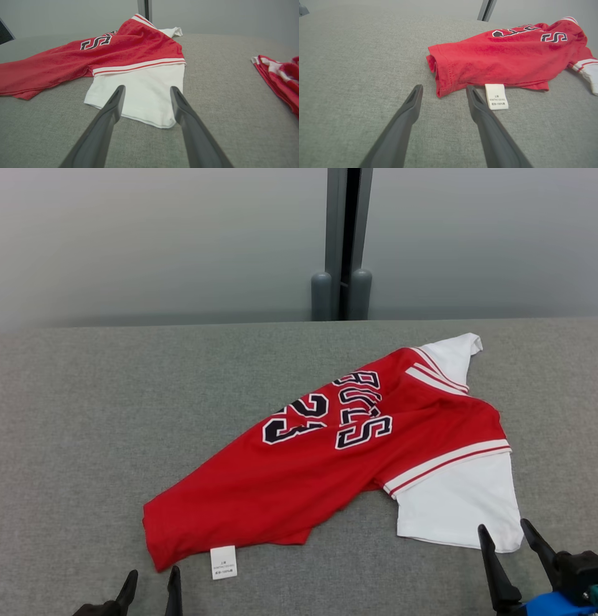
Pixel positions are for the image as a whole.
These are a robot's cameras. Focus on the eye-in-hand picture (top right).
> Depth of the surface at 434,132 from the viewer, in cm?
I'd say 11.1 centimetres.
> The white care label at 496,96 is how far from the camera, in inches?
That's 5.5 inches.
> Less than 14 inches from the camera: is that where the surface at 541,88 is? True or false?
True
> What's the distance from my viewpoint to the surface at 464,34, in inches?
9.9 inches from the camera.
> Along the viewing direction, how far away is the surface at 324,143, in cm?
Around 9.1 centimetres.
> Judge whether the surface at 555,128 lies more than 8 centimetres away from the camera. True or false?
True
